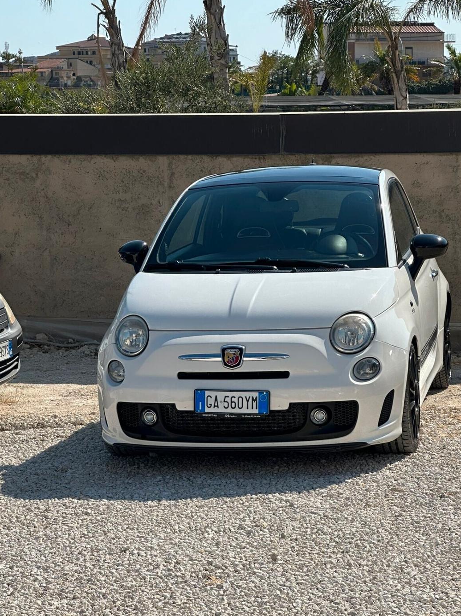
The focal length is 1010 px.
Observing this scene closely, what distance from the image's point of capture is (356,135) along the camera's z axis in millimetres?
9029

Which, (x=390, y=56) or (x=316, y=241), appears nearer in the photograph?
(x=316, y=241)

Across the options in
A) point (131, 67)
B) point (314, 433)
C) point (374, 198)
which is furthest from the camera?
point (131, 67)

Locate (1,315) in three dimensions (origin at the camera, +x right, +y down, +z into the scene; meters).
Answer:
(-1.63, 0.05, 7.20)

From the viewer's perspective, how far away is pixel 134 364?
539 cm

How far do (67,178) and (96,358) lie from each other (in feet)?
5.80

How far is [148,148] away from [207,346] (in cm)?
456

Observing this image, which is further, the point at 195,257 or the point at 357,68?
the point at 357,68

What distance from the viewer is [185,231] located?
6421 millimetres

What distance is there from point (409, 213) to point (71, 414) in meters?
2.79

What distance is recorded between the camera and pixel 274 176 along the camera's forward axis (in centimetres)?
674

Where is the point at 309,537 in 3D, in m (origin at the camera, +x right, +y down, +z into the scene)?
(0.35, 1.02, 4.48)

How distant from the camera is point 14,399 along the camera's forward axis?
7.84 meters

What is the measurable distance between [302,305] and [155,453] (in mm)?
1272

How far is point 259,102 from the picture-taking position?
23.5 m

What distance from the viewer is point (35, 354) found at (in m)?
9.80

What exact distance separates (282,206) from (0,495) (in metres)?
2.50

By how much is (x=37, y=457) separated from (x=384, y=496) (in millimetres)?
2172

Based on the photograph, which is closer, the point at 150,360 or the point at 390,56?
the point at 150,360

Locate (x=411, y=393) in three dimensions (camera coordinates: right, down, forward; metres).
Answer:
(1.02, 0.48, 5.68)

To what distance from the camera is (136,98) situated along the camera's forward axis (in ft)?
54.4

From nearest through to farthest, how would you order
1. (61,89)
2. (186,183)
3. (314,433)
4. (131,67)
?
1. (314,433)
2. (186,183)
3. (131,67)
4. (61,89)

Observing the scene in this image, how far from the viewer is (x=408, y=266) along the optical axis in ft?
20.7
